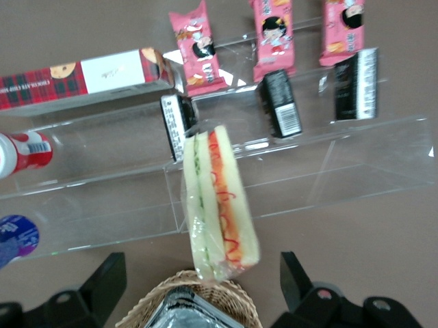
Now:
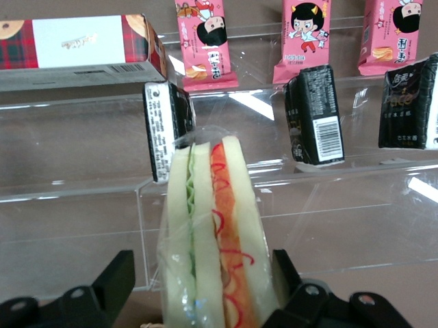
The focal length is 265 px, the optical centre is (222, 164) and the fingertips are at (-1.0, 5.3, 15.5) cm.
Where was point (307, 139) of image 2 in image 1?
[274, 121]
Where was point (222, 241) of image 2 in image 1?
[217, 188]
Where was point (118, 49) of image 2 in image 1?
[139, 74]
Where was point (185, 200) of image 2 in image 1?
[194, 169]
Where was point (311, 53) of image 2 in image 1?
[279, 54]
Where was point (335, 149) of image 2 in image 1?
[294, 126]
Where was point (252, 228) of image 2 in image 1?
[234, 179]
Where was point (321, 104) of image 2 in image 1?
[280, 96]
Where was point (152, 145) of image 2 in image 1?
[170, 137]
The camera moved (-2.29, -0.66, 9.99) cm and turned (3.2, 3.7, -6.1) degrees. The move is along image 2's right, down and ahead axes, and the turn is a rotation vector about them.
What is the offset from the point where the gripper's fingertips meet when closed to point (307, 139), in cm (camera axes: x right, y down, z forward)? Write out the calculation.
In image 1: (274, 121)
Lens distortion: small
Without the rotation = (274, 121) rotated by (-3.2, -3.7, 6.1) degrees = (260, 141)
Parallax in x = 260 - 307 = -47 px
Pixels from centre = 260 - 222 = 38 px
Depth = (focal length * move right - pixels from centre * move ahead) / parallax = (265 * (-2.29) - 38 * 9.99) / (-47) = (-606.85 - 379.62) / (-47) = -986.47 / (-47) = 21.0 cm
Right of the camera = (x - centre x) * depth / focal length = (307 - 222) * 21.0 / 265 = 6.7 cm
Down from the camera = (y - centre y) * depth / focal length = (139 - 164) * 21.0 / 265 = -2.0 cm
Offset = (right, down, depth) - fingertips = (6.7, -2.0, 21.0) - (-1.0, 5.3, 15.5) = (7.7, -7.3, 5.5) cm
Would closing now pinch that exact spot? no
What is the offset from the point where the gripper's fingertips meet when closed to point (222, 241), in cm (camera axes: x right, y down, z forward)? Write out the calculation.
In image 1: (217, 188)
Lens distortion: small
Without the rotation = (217, 188) rotated by (-3.2, -3.7, 6.1) degrees = (196, 202)
Parallax in y = 202 - 241 = -39 px
Pixels from centre = 202 - 164 = 38 px
Depth = (focal length * move down - pixels from centre * move ahead) / parallax = (265 * (-0.66) - 38 * 9.99) / (-39) = (-174.9 - 379.62) / (-39) = -554.52 / (-39) = 14.2 cm
Right of the camera = (x - centre x) * depth / focal length = (222 - 222) * 14.2 / 265 = 0.0 cm
Down from the camera = (y - centre y) * depth / focal length = (241 - 164) * 14.2 / 265 = 4.1 cm
Offset = (right, down, depth) - fingertips = (0.0, 4.1, 14.2) - (-1.0, 5.3, 15.5) = (1.0, -1.2, -1.3) cm
Would closing now pinch that exact spot? maybe
